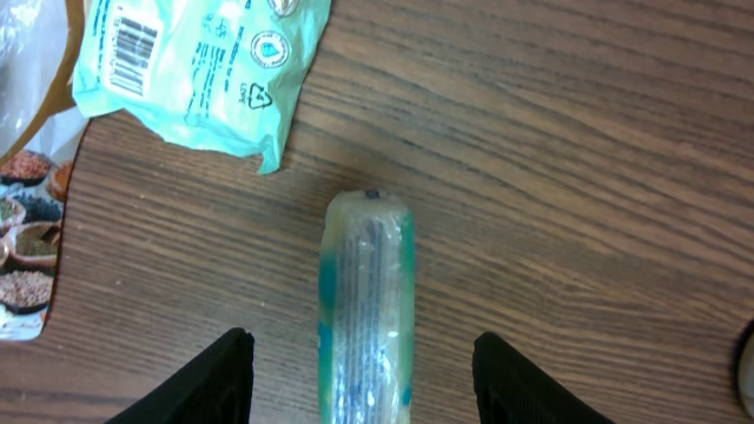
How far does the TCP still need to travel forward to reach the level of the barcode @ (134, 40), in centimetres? Something like 6.8cm.
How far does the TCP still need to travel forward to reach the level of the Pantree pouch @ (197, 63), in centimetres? Something like 6.7cm.
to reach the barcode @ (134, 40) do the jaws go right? nope
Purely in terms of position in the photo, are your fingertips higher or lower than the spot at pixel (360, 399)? In the photo, the fingertips appear higher than the spot at pixel (360, 399).
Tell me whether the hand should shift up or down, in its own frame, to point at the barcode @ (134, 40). Move the gripper up.
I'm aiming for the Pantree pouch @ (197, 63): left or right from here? It's left for the Pantree pouch @ (197, 63).
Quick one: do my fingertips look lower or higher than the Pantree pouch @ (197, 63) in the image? In the image, the fingertips appear lower than the Pantree pouch @ (197, 63).
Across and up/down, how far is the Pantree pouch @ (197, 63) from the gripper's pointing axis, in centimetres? The gripper should go 6.1cm left and 6.3cm up.
